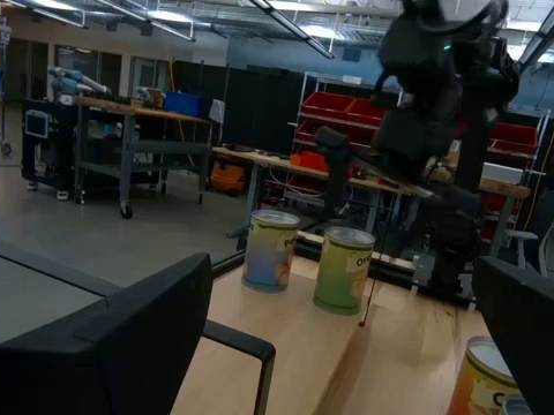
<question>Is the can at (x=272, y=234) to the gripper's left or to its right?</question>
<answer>Left.</answer>
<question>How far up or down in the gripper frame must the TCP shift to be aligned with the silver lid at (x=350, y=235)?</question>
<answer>Down 141 mm.</answer>
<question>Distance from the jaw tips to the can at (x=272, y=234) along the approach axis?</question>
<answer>~354 mm.</answer>
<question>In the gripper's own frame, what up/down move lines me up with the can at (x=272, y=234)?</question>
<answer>Down 141 mm.</answer>
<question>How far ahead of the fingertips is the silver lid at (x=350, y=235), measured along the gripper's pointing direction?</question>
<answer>~350 mm.</answer>
